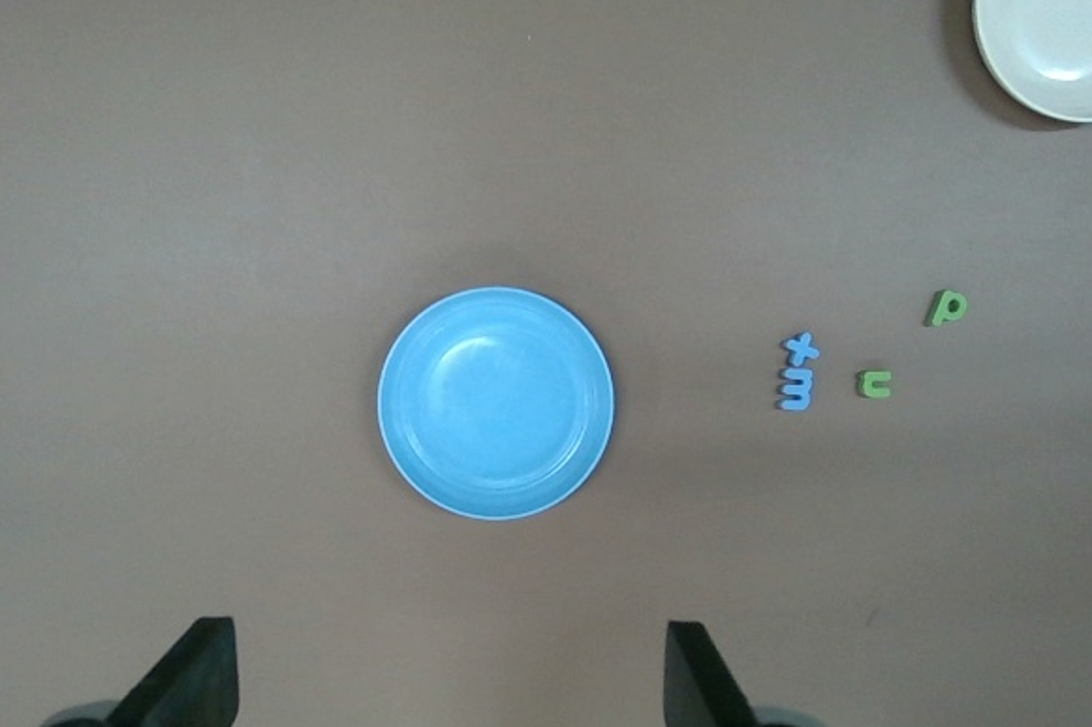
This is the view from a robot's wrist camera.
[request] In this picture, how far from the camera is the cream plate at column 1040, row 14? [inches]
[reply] 23.0in or so.
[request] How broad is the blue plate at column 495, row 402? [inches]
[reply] About 7.9in.
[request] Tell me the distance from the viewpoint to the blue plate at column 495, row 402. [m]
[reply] Estimated at 0.636m.
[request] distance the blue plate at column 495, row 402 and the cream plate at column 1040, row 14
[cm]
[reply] I'd say 54.4cm.
